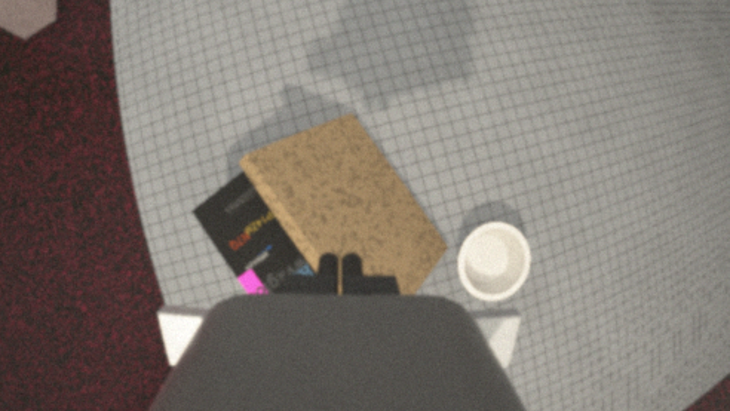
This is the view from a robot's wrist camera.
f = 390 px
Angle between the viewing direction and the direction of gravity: 3°
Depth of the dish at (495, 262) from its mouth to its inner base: 2.1cm
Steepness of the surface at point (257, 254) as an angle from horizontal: 0°
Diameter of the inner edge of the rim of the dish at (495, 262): 5.5cm
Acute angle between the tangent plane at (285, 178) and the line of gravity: 42°
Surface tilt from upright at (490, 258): 90°
